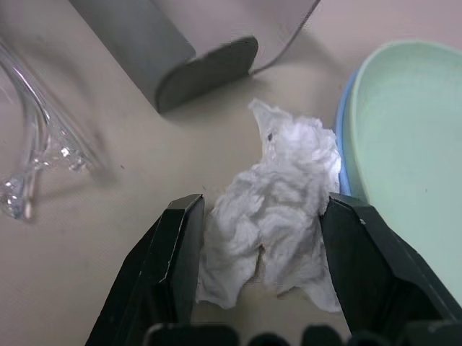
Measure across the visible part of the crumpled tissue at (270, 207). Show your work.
Real size ≈ 7.7 cm
Edges: (268, 289), (274, 107)
Apparent size = sqrt((274 - 268)^2 + (289 - 107)^2) = 182 px
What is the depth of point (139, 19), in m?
0.10
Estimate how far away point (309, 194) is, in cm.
9.7
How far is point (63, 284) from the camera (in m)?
0.09
